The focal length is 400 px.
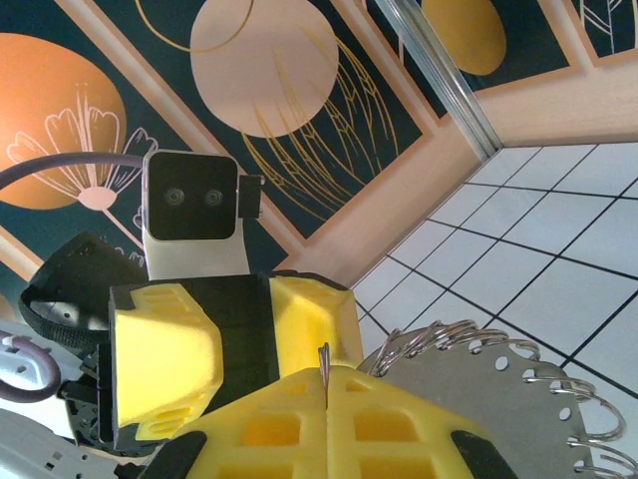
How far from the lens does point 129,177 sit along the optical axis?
0.66 meters

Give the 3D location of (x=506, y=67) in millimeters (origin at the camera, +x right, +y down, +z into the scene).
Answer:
(299, -280, 620)

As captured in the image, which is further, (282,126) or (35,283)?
(282,126)

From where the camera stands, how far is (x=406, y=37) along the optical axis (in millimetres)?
709

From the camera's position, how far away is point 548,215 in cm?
51.1

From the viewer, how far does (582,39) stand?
1.606 feet

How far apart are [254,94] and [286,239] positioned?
0.26 metres

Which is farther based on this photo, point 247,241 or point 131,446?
point 247,241

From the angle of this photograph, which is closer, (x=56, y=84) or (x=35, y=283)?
(x=35, y=283)

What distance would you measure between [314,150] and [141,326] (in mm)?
641

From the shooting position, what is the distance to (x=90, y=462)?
0.41 m

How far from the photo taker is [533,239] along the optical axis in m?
0.49

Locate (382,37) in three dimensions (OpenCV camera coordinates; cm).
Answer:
(11.5, -37.3, 70.9)

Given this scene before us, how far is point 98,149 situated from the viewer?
63.8 cm

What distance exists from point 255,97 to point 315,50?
13.5 cm

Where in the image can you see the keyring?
[478,399]

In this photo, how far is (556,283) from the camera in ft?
1.37

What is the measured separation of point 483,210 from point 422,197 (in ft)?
0.59
